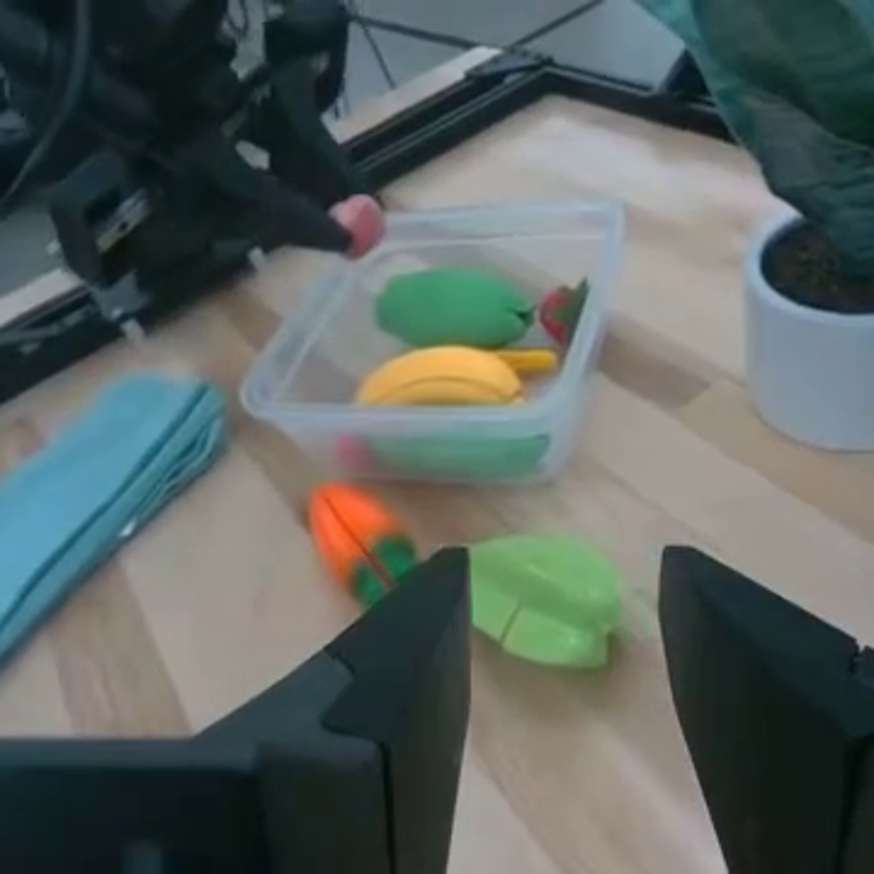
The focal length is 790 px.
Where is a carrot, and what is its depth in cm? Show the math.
Location: (350, 530)
Edge pixels: (323, 558), (393, 515)
Size in the image = √((393 - 323)² + (558 - 515)²) = 82 px
Real size ≈ 3.7 cm
Distance = focal length · real size / size in the image = 790 · 3.7 / 82 = 35.6 cm
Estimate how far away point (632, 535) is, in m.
0.354
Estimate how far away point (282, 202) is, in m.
0.358
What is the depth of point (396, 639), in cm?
7.6
